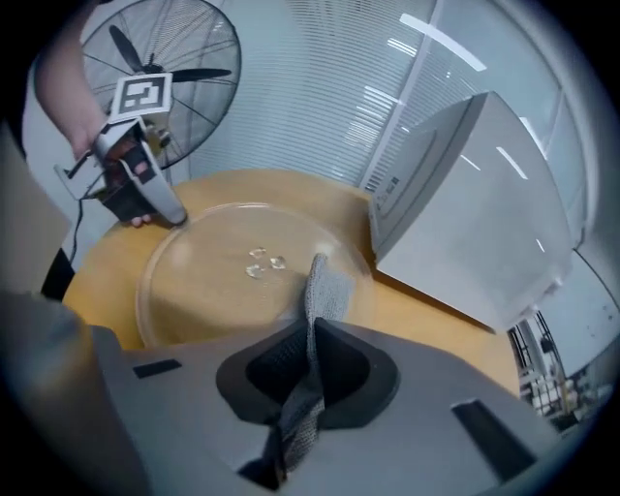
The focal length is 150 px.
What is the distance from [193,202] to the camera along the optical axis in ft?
0.668

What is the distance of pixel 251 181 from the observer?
324 millimetres

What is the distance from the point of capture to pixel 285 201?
29.1 centimetres

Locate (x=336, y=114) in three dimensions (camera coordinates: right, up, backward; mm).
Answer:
(111, 592, -513)

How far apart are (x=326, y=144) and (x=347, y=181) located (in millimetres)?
204

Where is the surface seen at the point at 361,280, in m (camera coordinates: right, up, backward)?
(0.064, -0.042, -0.179)

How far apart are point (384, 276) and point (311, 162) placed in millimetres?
669

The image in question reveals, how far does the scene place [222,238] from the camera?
0.163 meters

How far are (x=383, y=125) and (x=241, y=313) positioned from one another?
804 millimetres

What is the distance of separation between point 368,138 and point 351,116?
0.124 m

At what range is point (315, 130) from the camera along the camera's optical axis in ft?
1.874

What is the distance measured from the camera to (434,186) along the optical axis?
4.32 inches

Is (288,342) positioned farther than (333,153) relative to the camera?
No

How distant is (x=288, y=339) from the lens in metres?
0.077

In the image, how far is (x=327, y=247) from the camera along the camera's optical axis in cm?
20.9

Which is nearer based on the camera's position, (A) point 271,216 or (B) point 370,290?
(B) point 370,290

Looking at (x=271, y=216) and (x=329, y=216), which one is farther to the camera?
(x=329, y=216)
